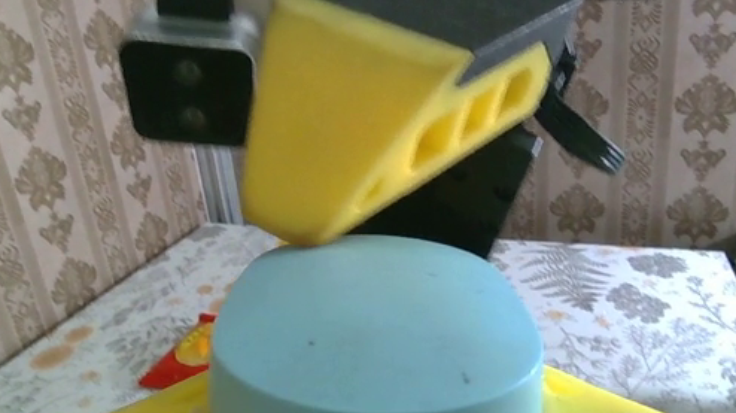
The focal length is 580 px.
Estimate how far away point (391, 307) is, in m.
0.069
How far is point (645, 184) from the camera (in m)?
0.717
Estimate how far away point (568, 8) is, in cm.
10.1
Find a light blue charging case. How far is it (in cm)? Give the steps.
Location: (377, 364)
Edge pixels: (210, 389), (540, 389)
Apparent span = 540 - 210 = 330 px
Real span ≈ 3.6 cm
Distance from the camera = focal length · real span / apparent span = 580 · 3.6 / 330 = 6.3 cm
